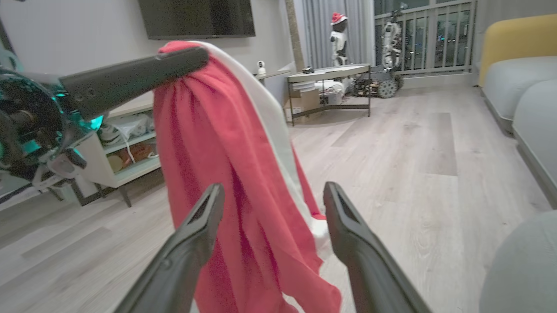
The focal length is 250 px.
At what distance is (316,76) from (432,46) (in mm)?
2177

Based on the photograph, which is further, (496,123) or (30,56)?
(496,123)

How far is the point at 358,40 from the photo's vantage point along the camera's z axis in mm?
3542

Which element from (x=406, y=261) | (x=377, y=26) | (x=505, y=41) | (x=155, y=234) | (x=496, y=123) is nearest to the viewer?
(x=406, y=261)

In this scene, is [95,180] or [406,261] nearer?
[406,261]

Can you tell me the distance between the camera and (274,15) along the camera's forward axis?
2912mm

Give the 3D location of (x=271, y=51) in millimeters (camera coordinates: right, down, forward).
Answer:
(-84, -1241, 2934)

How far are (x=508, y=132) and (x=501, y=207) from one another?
0.936 meters

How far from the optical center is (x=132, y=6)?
160.0cm

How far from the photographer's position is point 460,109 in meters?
2.170

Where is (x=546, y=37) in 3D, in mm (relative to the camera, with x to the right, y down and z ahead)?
(2191, -974, 1979)

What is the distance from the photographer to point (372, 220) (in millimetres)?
972

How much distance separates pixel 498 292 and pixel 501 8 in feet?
11.798

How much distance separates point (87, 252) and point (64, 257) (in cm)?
10.1

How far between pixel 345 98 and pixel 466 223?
2684 millimetres

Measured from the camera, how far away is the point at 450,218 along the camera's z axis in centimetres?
92.6

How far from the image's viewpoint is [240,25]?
2.371 meters

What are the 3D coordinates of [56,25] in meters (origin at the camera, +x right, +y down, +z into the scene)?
(-1.219, -0.721, 1.284)

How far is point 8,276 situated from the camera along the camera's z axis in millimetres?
961

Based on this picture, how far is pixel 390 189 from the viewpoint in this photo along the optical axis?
1158mm

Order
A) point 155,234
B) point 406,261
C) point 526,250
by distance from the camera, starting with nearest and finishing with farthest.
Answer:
point 526,250
point 406,261
point 155,234

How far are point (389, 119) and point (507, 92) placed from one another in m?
0.804

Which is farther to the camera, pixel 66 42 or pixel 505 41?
pixel 505 41
